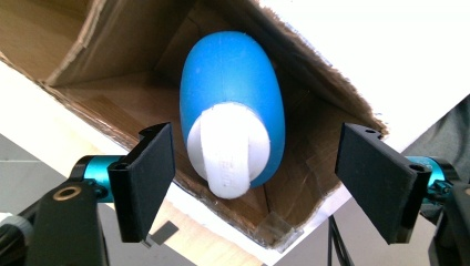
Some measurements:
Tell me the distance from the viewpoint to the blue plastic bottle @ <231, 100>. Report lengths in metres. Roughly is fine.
Looks like 0.10 metres.

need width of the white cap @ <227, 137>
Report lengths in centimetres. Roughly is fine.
Roughly 3 centimetres.

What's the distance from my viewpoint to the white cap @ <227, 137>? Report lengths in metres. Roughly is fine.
0.08 metres, roughly.

